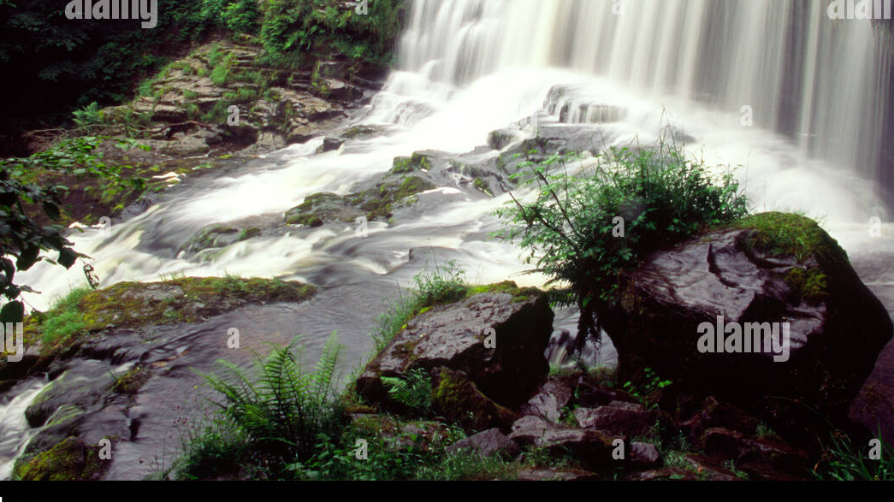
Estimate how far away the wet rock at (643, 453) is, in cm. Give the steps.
Edge pixels: (626, 459), (661, 459)
Actual size ≈ 20.8 cm
Size in pixels = 661 − 626 = 35 px
Focal length ≈ 640 px
Depth = focal length × actual size / size in pixels = 640 × 20.8 / 35 = 380.3 cm
